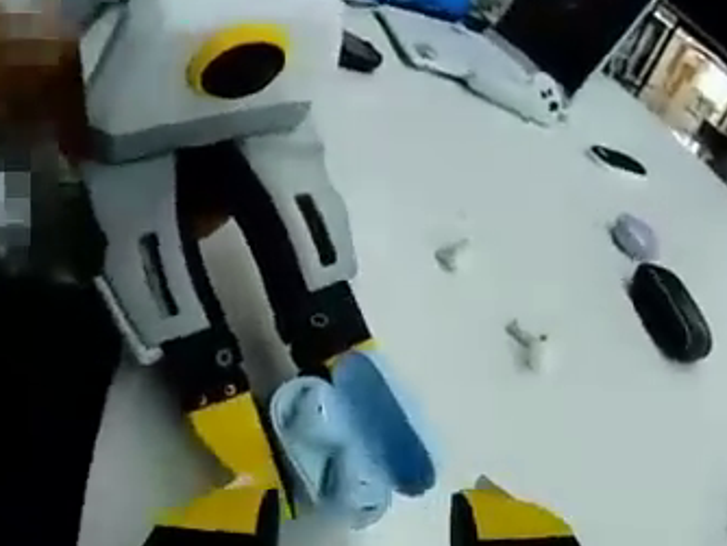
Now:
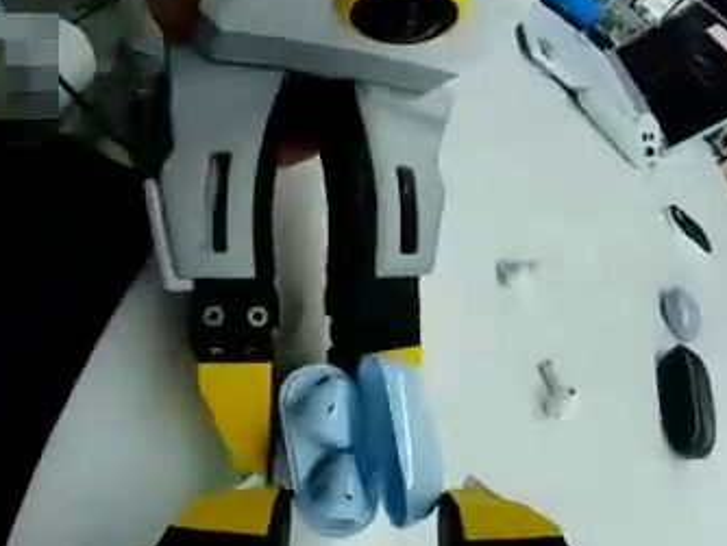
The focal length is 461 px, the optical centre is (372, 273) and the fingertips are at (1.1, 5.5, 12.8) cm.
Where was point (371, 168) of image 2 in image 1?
[273, 205]
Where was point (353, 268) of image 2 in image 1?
[289, 292]
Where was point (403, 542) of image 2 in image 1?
[426, 521]
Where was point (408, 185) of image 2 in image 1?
[309, 208]
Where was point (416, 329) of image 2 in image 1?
[362, 324]
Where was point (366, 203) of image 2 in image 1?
[279, 232]
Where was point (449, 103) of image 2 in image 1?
[315, 128]
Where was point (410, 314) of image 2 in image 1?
[351, 313]
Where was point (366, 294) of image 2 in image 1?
[307, 309]
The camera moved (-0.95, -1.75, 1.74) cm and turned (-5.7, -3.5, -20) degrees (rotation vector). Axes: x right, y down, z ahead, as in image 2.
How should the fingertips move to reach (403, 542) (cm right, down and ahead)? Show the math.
In image 1: (426, 521)
Lens distortion: too large to triangulate
Depth by eye ≈ 14.9 cm
Right of the camera ≈ 1.1 cm
Down from the camera ≈ 9.9 cm
Offset = (right, down, depth) - fingertips = (1.1, 9.9, 14.9) - (1.1, 5.5, 12.8) = (0.0, 4.4, 2.1) cm
Between the fingers? no
